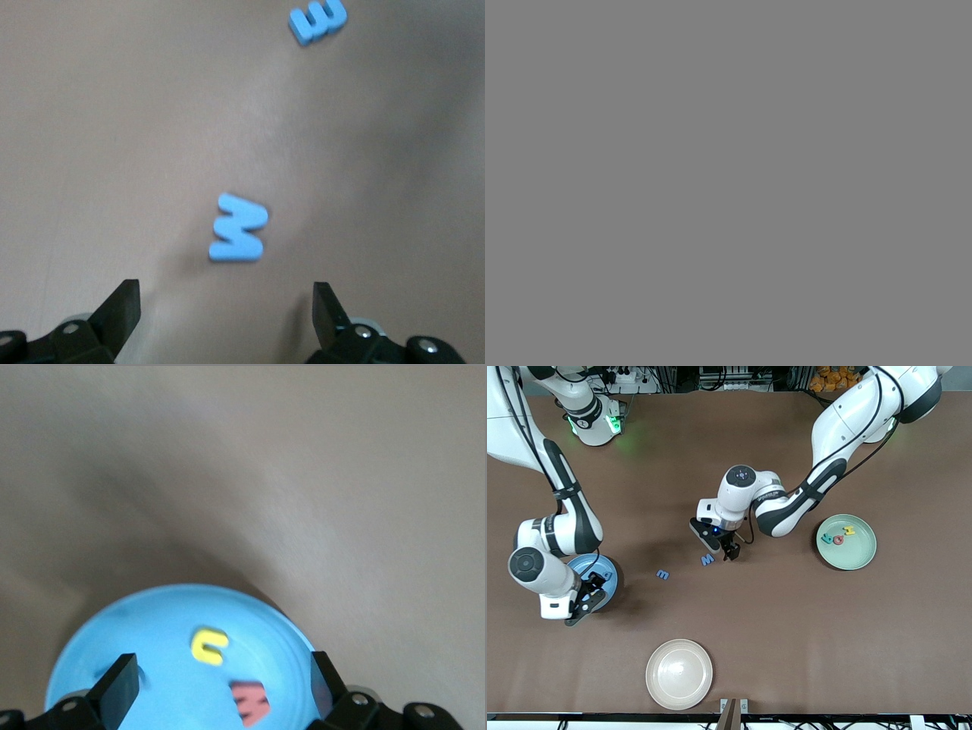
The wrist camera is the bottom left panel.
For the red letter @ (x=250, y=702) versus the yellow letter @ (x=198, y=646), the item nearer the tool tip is the yellow letter.
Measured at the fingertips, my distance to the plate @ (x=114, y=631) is 9cm.
